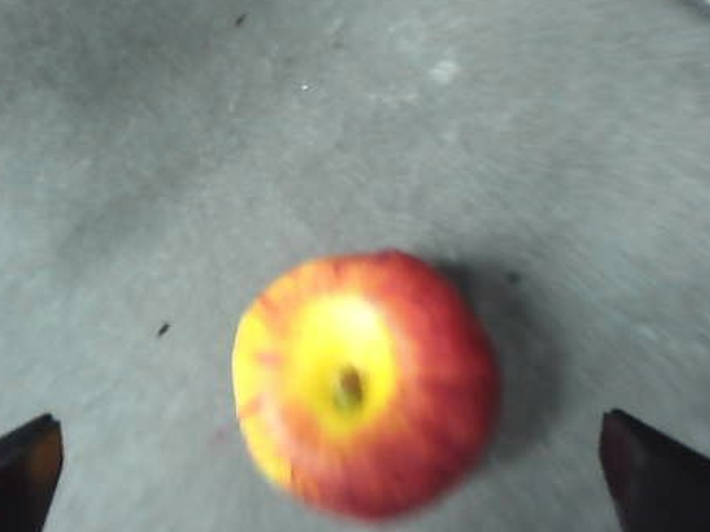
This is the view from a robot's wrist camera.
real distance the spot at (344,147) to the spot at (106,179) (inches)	3.7
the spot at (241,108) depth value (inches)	10.9
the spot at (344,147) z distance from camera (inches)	10.4
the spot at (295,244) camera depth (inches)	10.2
